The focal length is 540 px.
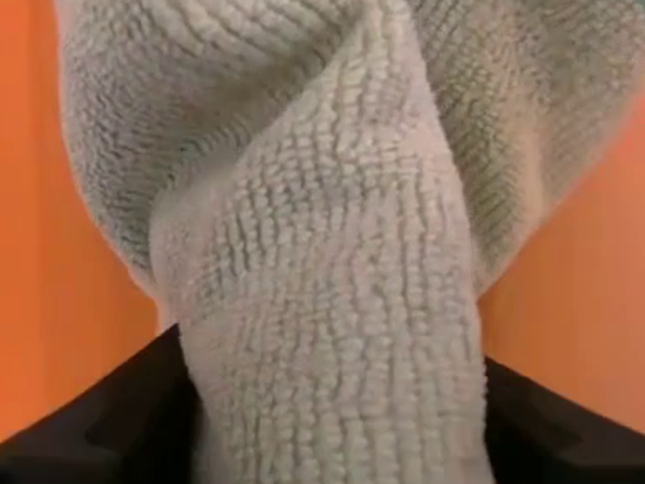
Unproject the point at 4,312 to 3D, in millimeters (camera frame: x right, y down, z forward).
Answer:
(-82, 18, 129)

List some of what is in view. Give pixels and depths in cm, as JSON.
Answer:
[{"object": "green towel", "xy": [335, 448], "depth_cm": 6.0}]

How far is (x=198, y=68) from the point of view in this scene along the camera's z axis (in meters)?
0.075

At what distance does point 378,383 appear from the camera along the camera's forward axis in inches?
2.45

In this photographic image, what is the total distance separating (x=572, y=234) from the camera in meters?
0.136

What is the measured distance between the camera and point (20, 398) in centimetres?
13.3

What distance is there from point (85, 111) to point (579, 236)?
11.4 centimetres

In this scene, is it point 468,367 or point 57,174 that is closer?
point 468,367

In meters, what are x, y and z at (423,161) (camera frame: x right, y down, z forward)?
(0.013, -0.010, 0.071)

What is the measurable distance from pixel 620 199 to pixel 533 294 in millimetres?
30

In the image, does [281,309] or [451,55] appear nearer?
[281,309]

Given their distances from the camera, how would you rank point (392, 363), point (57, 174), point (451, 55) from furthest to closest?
point (57, 174), point (451, 55), point (392, 363)

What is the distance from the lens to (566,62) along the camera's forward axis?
102 mm

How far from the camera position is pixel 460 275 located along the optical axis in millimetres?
69

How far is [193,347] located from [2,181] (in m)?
0.086

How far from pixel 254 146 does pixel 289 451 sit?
0.040 metres

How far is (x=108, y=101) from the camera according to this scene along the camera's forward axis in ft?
0.265

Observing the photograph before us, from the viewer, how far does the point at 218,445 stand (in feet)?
0.219
